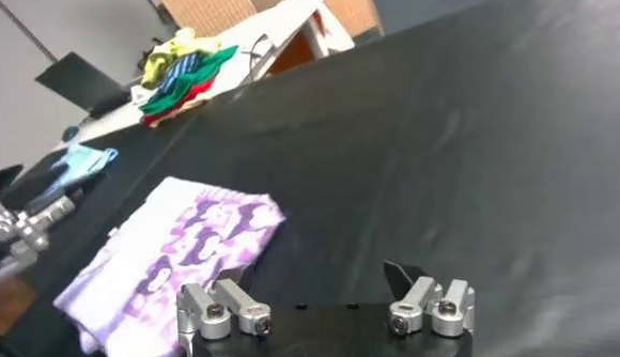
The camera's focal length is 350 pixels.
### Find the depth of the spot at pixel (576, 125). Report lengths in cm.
27.2 cm

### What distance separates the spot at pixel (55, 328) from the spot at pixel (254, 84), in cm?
53.1 cm

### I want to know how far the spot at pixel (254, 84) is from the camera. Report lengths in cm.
73.0 cm

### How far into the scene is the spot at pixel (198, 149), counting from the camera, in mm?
646 mm

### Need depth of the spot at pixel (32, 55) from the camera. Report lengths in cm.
292.1 cm

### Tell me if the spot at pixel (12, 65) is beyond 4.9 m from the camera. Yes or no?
no

